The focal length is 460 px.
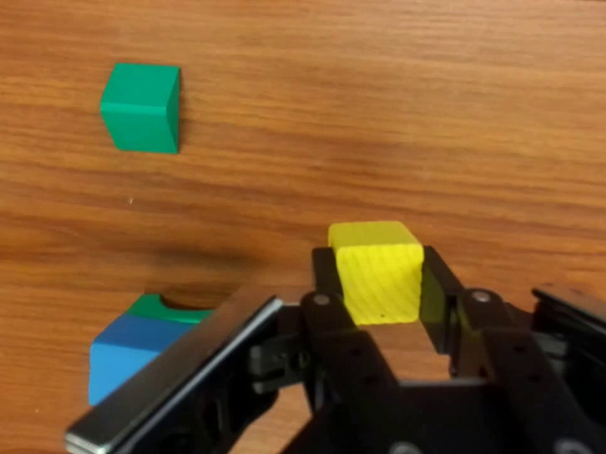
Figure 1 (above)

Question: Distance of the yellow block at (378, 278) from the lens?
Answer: 16 cm.

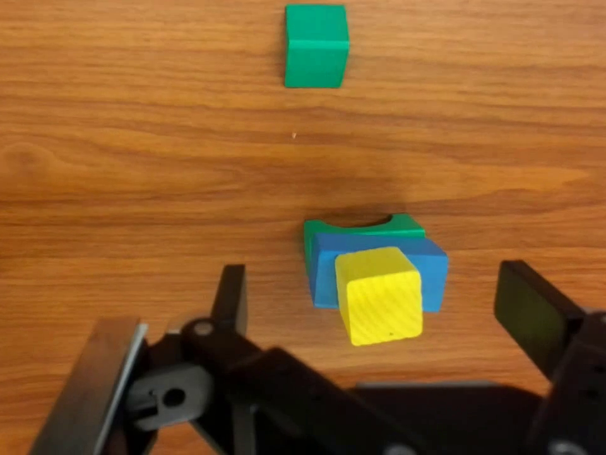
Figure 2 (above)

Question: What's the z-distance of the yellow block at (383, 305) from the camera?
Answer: 19 cm.

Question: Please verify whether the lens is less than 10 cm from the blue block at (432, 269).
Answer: No.

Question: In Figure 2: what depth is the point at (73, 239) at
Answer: 27 cm.

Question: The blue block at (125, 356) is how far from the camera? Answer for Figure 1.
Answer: 18 cm.

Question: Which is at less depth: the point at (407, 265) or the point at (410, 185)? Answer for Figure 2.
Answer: The point at (407, 265).

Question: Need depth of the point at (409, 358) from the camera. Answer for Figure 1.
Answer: 25 cm.

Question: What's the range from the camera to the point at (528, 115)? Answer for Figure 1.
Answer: 22 cm.

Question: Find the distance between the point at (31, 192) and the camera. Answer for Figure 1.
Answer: 24 cm.

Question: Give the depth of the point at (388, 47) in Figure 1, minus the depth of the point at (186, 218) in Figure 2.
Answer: -5 cm.

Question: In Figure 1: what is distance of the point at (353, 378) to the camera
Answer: 9 cm.

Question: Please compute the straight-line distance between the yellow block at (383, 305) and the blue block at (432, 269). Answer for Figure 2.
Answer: 4 cm.

